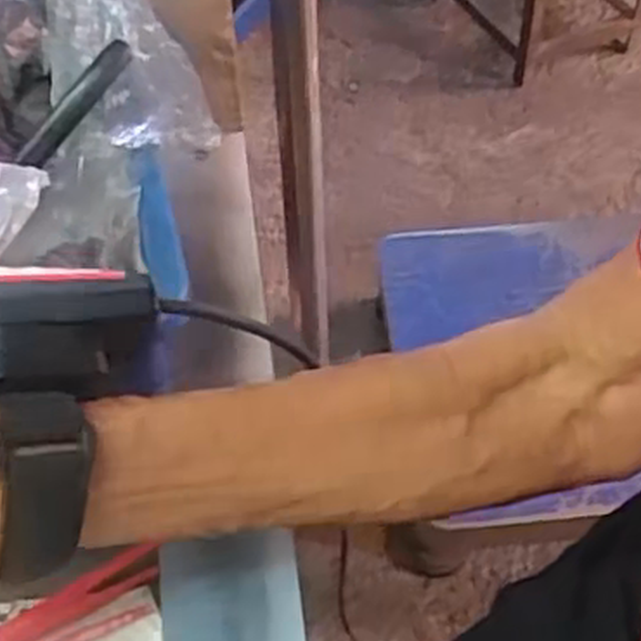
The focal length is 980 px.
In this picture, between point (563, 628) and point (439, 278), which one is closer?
point (563, 628)

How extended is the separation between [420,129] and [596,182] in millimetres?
285

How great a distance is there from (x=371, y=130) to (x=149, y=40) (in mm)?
1104

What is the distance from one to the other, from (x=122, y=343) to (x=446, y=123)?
4.177 ft

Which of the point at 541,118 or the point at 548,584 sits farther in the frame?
the point at 541,118

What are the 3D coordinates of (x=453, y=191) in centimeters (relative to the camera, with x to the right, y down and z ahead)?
(19.8, -19.3, 145.2)

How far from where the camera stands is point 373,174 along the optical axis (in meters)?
1.465

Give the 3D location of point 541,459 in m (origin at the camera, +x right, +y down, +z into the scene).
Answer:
(0.076, 0.047, 0.342)

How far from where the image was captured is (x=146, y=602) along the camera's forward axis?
38.2 cm

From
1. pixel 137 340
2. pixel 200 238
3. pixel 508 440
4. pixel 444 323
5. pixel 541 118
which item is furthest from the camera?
pixel 541 118

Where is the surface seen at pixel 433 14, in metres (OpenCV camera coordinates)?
(0.198, -0.532, 1.666)

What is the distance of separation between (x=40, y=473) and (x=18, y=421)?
1.6cm

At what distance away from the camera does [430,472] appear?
1.078 ft

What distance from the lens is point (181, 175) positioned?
0.508m

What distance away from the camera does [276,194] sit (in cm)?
145.5

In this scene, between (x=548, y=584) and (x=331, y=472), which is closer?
(x=331, y=472)

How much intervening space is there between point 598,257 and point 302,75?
0.552 metres

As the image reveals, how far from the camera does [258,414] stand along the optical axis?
0.310 m

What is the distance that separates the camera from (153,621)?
37.9 centimetres

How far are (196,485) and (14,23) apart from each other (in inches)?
12.24

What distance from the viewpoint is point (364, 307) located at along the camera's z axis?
1290 mm

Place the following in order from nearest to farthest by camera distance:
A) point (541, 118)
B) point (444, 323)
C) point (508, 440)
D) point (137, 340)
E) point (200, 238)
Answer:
point (137, 340)
point (508, 440)
point (200, 238)
point (444, 323)
point (541, 118)

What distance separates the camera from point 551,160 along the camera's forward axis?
1.443 meters
